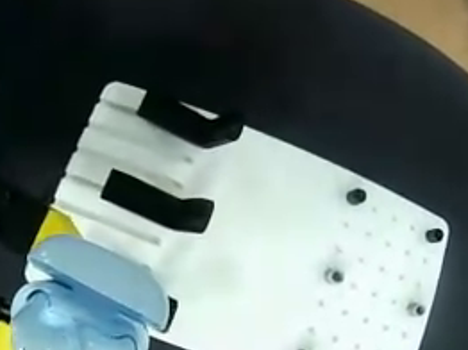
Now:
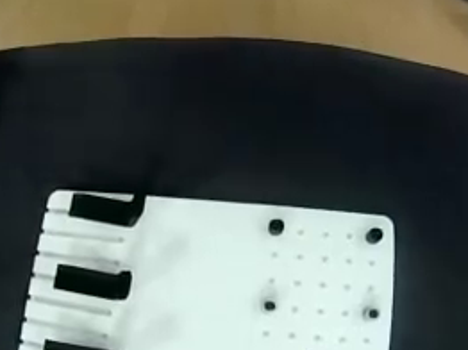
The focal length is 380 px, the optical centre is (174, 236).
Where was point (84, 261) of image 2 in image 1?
[140, 173]
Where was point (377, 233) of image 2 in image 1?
[439, 233]
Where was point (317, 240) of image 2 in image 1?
[386, 222]
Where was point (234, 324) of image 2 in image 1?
[295, 287]
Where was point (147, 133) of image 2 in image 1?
[236, 52]
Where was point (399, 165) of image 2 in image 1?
[462, 177]
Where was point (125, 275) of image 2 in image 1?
[203, 204]
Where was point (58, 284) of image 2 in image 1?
[106, 194]
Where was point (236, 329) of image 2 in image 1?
[296, 293]
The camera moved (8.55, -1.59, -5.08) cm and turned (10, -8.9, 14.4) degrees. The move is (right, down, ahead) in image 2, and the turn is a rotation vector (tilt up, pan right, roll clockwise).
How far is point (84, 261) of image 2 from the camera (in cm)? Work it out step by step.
Same point in image 1: (140, 173)
Lens distortion: small
With the camera's turn undone = (140, 173) rotated by (-10, 8.9, -14.4) degrees = (193, 242)
Disparity in x = 193 − 84 = 109 px
Pixels from centre = 193 − 174 = 19 px
Depth = (focal length × move right − pixels from centre × move ahead) ÷ disparity = (380 × 8.55 − 19 × (-5.08)) ÷ 109 = (3249 − (-96.52)) ÷ 109 = 3345.52 ÷ 109 = 30.7 cm
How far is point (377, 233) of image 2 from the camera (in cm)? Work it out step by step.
Same point in image 1: (439, 233)
Lens distortion: too large to triangulate
Depth by eye ≈ 26.3 cm
